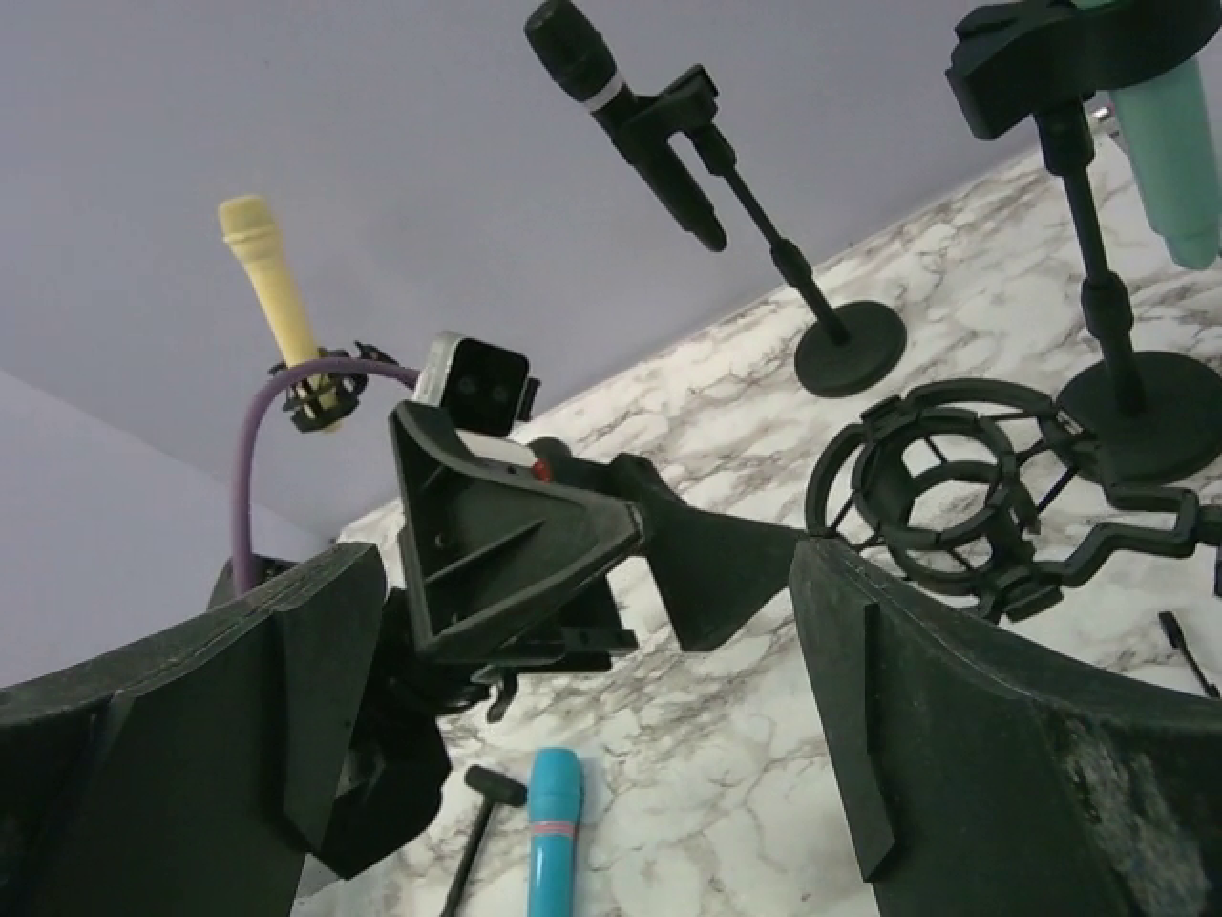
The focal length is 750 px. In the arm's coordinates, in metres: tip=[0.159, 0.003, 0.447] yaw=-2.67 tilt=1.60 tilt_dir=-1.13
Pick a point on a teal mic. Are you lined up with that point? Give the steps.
Teal mic: pixel (1159, 113)
Where the gripper would land if lowered vertically: below the picture
Offset right in the picture ≈ 0.193 m
Offset up in the picture ≈ 0.250 m
Picture right, in the arm's axes = (cos(yaw), sin(yaw)) = (cos(-2.67), sin(-2.67)) = (-0.891, -0.454)
Picture up, in the arm's axes = (-sin(yaw), cos(yaw)) = (0.454, -0.891)
Move = offset right · picture right + offset up · picture up = 0.193 · (-0.891, -0.454) + 0.250 · (0.454, -0.891) = (-0.058, -0.310) m
Target = tip + move = (0.159, 0.003) + (-0.058, -0.310) = (0.101, -0.307) m
Length of the move = √((-0.058)² + (-0.310)²) = 0.315 m
Lined up (within 0.02 m)? 0.315 ≥ 0.02, so no
